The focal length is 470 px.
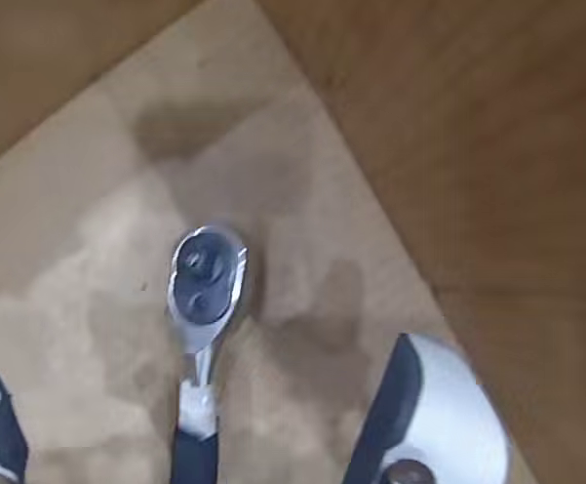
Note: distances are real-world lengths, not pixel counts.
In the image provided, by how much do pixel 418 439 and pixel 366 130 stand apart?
11.9 centimetres

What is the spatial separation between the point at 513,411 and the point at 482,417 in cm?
12.4

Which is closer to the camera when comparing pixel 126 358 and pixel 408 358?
pixel 408 358

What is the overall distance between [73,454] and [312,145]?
167 mm

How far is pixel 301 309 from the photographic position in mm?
199

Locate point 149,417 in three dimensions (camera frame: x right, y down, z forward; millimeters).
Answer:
(-62, 77, 189)

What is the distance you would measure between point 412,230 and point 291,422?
93 mm

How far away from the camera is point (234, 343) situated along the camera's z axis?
0.193 metres

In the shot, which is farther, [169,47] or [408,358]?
[169,47]

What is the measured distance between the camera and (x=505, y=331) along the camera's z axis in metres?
0.164

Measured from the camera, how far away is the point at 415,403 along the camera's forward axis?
0.282 feet

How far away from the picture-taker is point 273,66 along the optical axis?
197mm

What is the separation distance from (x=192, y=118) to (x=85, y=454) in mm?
150

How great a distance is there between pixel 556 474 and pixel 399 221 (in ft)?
0.388

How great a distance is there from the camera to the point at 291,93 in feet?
0.649

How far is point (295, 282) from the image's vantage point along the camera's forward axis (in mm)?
198

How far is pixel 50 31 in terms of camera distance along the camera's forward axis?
14.3cm

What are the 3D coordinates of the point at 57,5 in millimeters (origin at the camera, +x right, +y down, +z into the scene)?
(-68, -68, 137)

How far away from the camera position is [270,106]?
7.75 inches

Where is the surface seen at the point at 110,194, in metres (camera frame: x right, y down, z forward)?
(-0.074, -0.018, 0.187)

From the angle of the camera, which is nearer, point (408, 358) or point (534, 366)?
point (408, 358)
